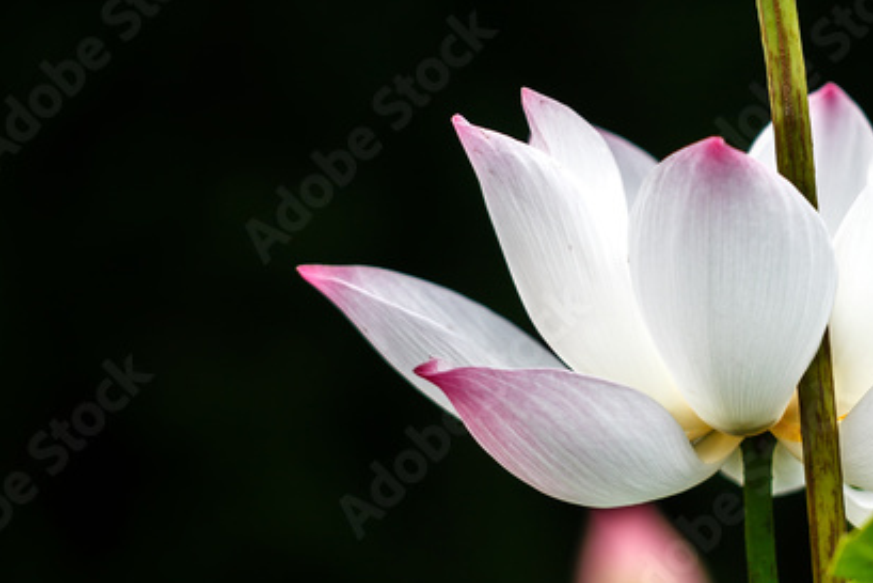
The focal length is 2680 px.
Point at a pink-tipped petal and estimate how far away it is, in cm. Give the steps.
Pixel: (573, 434)
Opposite edges: (421, 376), (705, 477)
Apparent span = √((705 − 421)² + (477 − 376)²) = 301 px
True span ≈ 9.4 cm
Depth = focal length × true span / apparent span = 2680 × 9.4 / 301 = 83.7 cm
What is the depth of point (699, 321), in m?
0.839
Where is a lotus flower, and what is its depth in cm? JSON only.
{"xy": [748, 302], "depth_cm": 83.0}
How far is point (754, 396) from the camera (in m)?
0.846
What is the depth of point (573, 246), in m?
0.880
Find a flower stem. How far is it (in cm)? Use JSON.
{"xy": [803, 176], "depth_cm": 84.8}
